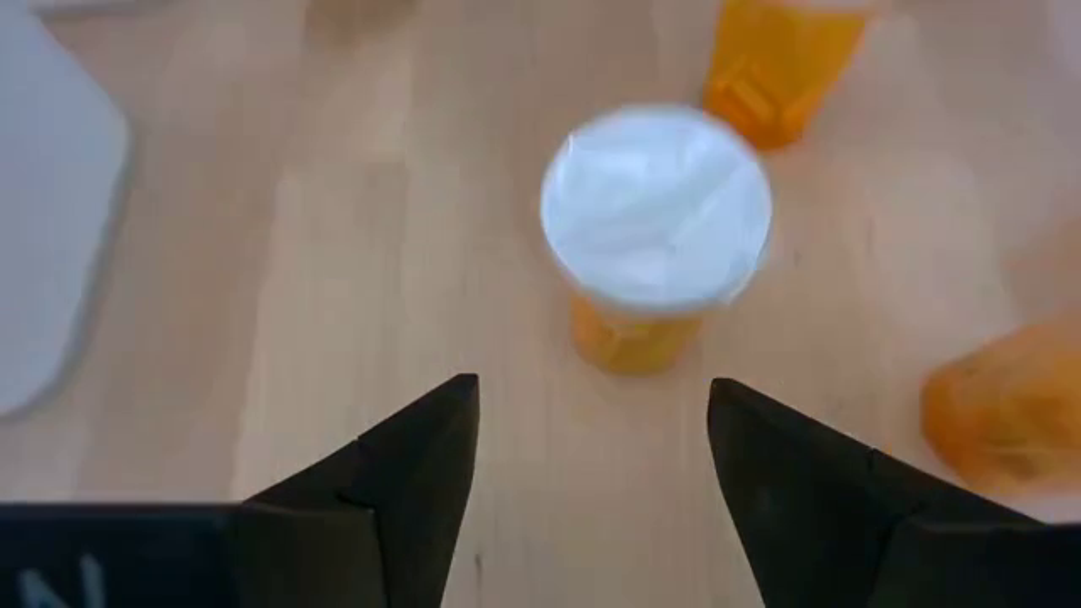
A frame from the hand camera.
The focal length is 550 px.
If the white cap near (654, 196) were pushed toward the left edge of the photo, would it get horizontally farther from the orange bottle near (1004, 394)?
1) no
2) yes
2
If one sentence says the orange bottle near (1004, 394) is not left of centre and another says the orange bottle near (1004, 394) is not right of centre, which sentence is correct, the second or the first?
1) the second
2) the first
2
